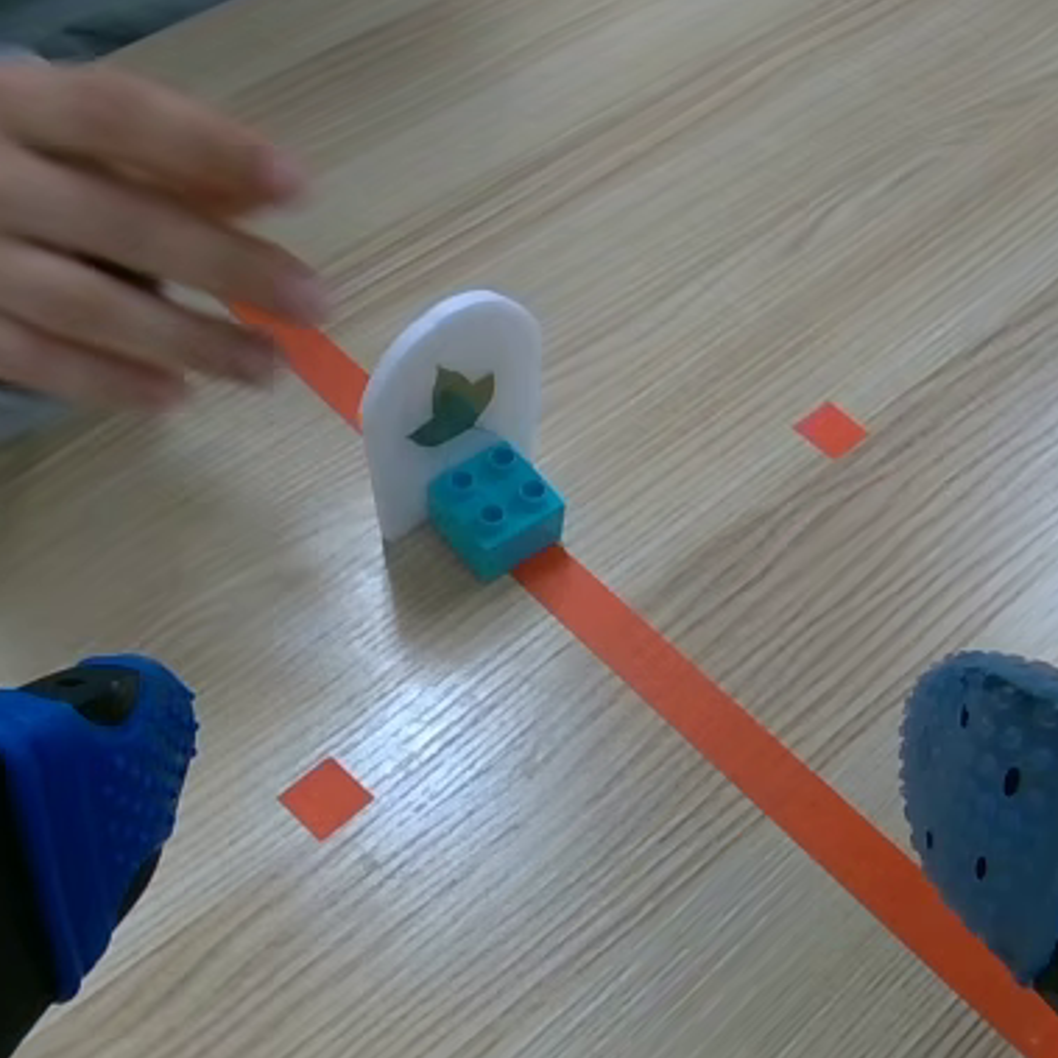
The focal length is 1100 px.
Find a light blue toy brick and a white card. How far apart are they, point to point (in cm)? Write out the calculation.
Light blue toy brick: at (492, 509), depth ≈ 34.4 cm
White card: at (456, 386), depth ≈ 32.2 cm
Offset across the image ≈ 3.5 cm
Depth offset = 34.4 − 32.2 = 2.2 cm
Straight-line distance = √(offset across the image² + depth offset²) = √(3.5² + 2.2²) = 4.1 cm
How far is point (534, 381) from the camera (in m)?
0.344
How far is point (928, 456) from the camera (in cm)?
37.6
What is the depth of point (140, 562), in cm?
36.8
